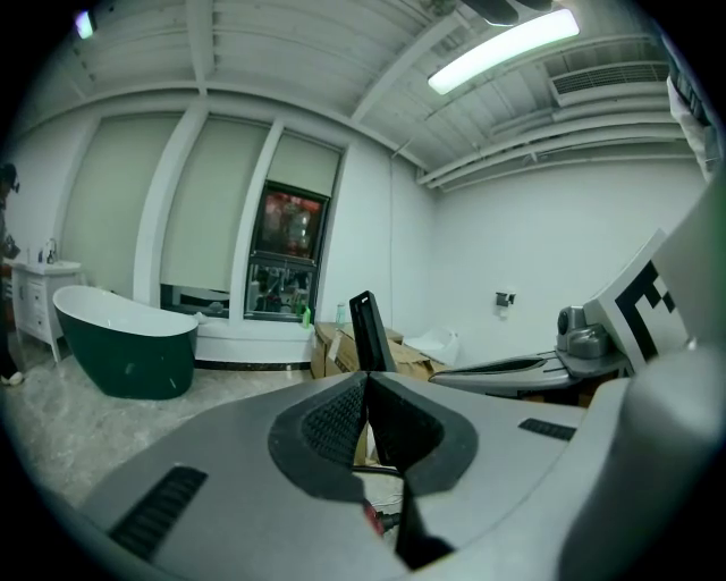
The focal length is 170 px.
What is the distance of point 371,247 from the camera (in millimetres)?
1853

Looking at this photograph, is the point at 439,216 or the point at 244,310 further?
the point at 439,216

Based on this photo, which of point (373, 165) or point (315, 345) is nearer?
point (315, 345)

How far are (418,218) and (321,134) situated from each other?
5.190 ft

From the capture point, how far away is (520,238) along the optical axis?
4.512ft

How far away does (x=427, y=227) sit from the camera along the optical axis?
2266 mm

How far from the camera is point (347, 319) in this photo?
1.743 meters

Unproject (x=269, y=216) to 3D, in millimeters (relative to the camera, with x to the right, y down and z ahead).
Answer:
(-986, -733, 1548)

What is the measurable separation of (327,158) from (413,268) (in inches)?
67.65

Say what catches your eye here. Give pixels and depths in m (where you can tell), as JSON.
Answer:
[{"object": "wand", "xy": [368, 330], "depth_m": 0.249}, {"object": "dark green bathtub", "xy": [124, 340]}]

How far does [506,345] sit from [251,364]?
2498 mm

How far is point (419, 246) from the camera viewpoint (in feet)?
7.254

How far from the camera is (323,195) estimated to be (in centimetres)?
173.6

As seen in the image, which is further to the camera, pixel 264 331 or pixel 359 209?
pixel 359 209

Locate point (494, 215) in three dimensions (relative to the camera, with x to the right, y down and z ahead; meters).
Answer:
(1.485, -0.841, 1.624)

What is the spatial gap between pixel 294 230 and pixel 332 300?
0.851 m

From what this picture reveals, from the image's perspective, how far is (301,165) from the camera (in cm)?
155.9

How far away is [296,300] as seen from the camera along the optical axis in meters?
1.804
